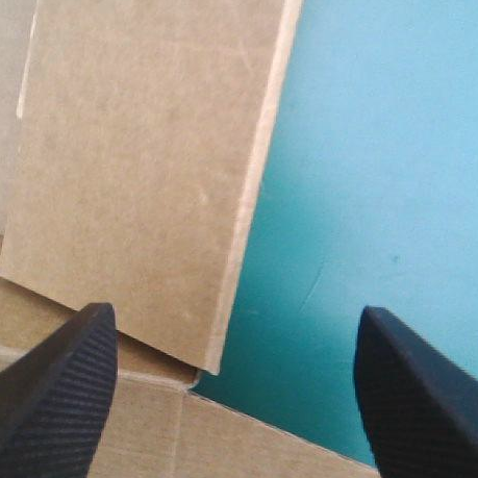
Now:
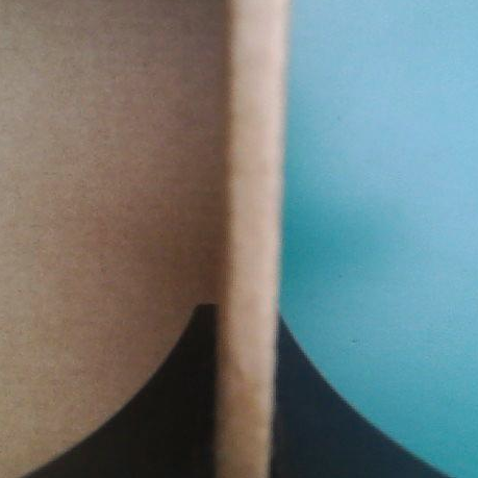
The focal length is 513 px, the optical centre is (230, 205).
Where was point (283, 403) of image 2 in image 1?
on the gripper
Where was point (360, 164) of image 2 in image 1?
[320, 10]
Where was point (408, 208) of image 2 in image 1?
[354, 37]
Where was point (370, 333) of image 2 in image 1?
[338, 129]
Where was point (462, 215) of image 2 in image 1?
[390, 37]
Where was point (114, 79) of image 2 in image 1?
out of view
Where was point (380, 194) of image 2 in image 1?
[335, 29]
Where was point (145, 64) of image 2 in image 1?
out of view
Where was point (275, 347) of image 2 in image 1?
on the gripper
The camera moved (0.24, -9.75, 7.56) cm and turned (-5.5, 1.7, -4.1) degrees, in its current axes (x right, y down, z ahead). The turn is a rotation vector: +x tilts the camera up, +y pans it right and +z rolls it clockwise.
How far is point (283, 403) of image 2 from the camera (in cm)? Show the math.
Match in image 1: it moves with the camera, so can't triangulate
Depth ≈ 7.8 cm
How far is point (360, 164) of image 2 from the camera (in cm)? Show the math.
Match in image 1: (320, 10)
Lens distortion: small
With the camera's turn undone = (320, 10) rotated by (5.5, -1.7, 4.1) degrees = (324, -41)
Parallax in y = -41 - 164 = -205 px
Pixels from centre = -41 - 205 = -246 px
Depth = (focal length * move down - pixels from centre * move ahead) / parallax = (513 * (-9.75) - (-246) * 7.56) / (-205) = (-5001.75 - (-1859.76)) / (-205) = -3141.99 / (-205) = 15.3 cm
